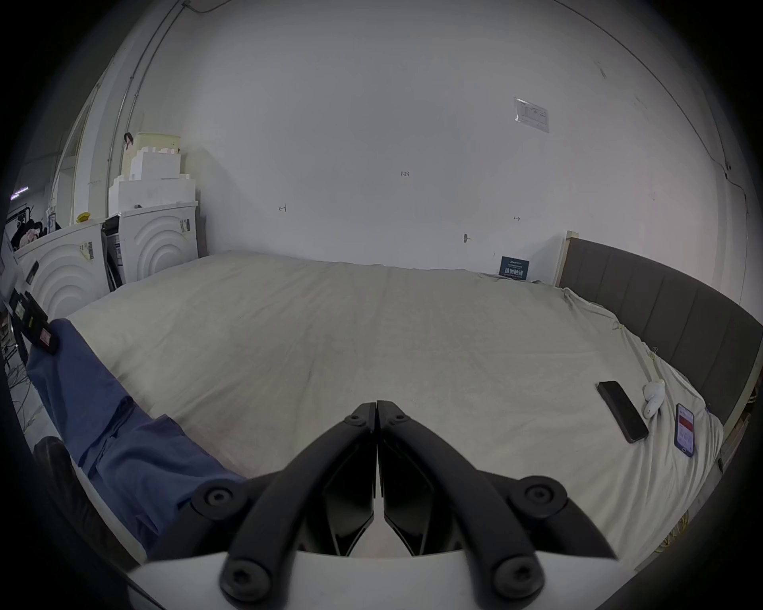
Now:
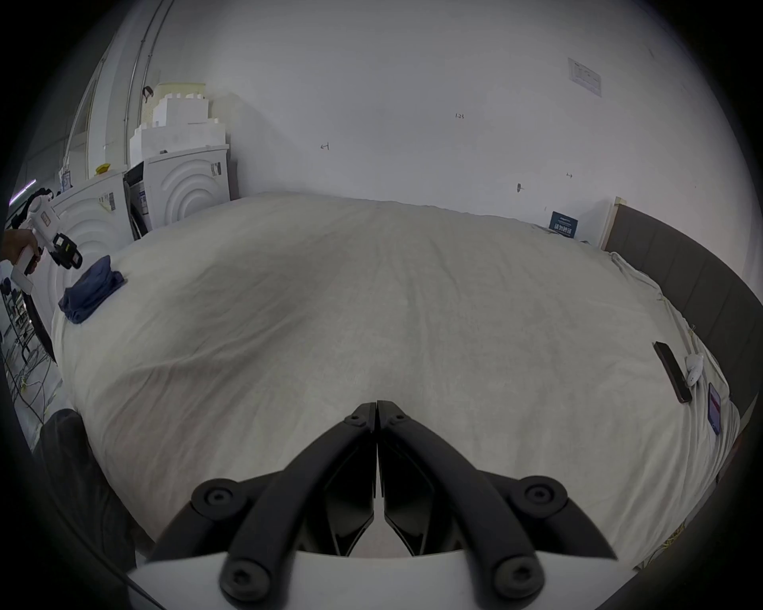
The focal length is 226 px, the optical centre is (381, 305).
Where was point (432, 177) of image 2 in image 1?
[380, 236]
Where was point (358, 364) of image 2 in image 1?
[253, 430]
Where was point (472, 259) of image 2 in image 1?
[388, 327]
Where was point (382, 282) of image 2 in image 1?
[292, 358]
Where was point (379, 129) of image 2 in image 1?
[330, 192]
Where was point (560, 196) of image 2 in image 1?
[508, 241]
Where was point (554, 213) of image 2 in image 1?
[504, 258]
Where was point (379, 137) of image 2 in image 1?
[330, 199]
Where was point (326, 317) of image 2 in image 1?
[239, 390]
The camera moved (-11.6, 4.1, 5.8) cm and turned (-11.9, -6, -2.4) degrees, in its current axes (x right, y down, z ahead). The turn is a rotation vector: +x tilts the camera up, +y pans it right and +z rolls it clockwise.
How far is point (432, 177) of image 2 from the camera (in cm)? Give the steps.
Match in image 1: (380, 236)
Lens distortion: too large to triangulate
Depth by eye ≈ 95.3 cm
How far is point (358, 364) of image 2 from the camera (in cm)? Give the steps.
Match in image 1: (253, 430)
Lens distortion: too large to triangulate
Depth by eye ≈ 20.7 cm
